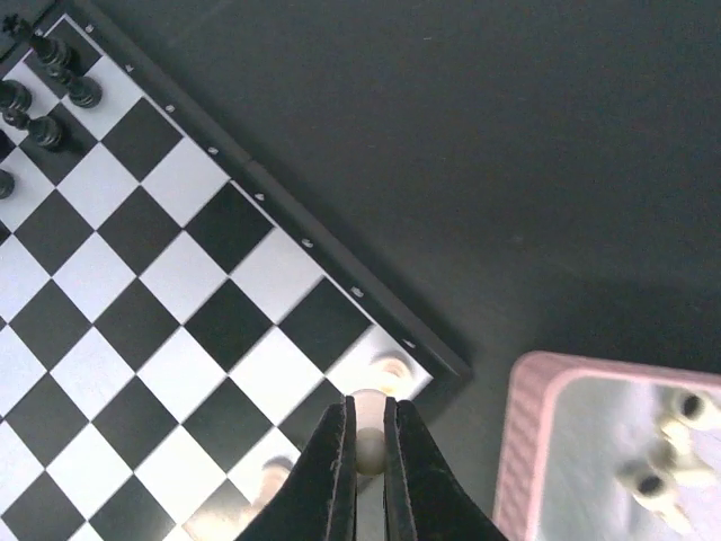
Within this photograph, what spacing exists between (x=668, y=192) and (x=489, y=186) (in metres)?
0.08

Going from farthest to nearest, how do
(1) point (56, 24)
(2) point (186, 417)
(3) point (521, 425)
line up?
(1) point (56, 24) > (2) point (186, 417) > (3) point (521, 425)

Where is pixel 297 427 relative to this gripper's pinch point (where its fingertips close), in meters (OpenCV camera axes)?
(-0.028, 0.035, 0.098)

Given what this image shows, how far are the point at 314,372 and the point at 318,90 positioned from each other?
138 mm

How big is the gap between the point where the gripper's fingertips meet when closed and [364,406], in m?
0.006

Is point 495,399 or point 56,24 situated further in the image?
point 56,24

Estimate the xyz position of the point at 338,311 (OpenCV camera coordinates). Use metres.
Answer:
(-0.008, 0.018, 0.196)

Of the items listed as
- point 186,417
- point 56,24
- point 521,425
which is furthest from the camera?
point 56,24

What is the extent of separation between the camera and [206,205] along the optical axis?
0.678 feet

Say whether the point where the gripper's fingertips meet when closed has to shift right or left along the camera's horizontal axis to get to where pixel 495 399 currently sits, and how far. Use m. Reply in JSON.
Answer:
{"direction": "right", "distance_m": 0.061}

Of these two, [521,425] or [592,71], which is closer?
[521,425]

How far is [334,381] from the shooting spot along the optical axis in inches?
7.61

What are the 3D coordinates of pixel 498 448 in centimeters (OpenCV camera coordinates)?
(6.5, 8.0, 19.9)

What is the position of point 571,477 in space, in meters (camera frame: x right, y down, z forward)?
(0.095, 0.090, 0.192)

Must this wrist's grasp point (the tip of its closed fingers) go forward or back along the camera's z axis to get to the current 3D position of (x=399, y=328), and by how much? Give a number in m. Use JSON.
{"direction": "forward", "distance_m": 0.097}

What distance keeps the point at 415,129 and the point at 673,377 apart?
0.15m

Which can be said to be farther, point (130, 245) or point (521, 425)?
point (130, 245)

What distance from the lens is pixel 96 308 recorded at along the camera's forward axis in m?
0.21

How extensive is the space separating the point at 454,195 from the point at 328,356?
0.10 meters

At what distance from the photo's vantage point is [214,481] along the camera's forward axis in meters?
0.20

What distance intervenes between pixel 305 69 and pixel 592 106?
0.460 ft

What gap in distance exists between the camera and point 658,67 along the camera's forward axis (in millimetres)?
204

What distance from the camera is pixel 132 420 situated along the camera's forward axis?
20.2cm

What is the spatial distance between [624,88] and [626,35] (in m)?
0.03

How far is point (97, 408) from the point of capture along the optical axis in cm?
20.4

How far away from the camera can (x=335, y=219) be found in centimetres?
21.5

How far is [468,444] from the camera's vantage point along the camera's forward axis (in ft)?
0.66
